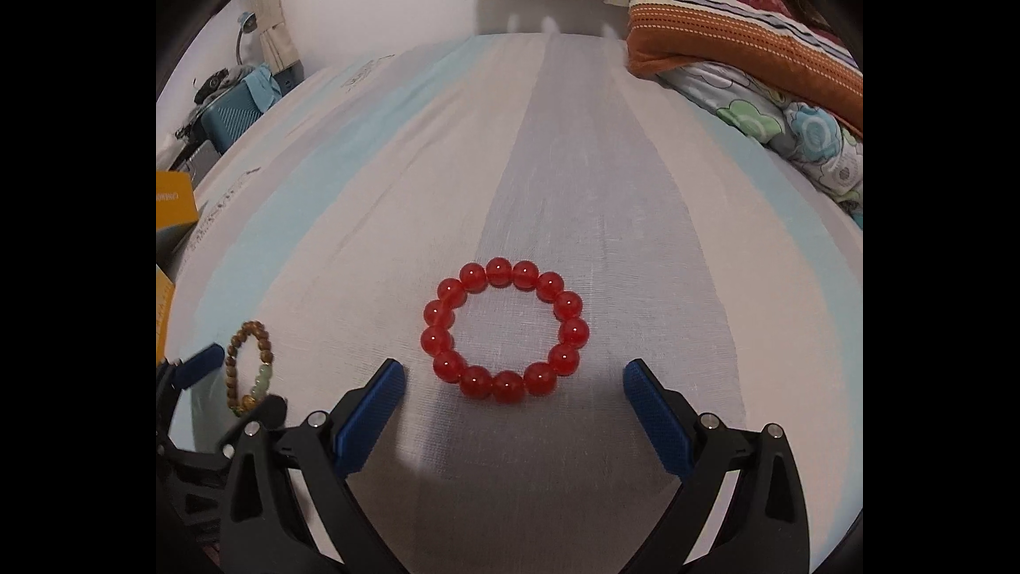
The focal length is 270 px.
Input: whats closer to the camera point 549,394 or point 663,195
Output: point 549,394
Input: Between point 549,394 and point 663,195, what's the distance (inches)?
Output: 6.7 inches
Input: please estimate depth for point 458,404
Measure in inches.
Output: 4.1 inches
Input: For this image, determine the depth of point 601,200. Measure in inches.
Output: 6.8 inches
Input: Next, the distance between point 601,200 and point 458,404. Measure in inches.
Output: 6.0 inches
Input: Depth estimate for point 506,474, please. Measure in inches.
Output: 3.5 inches
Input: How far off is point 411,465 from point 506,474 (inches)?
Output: 1.5 inches
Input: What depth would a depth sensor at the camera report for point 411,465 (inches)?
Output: 3.5 inches
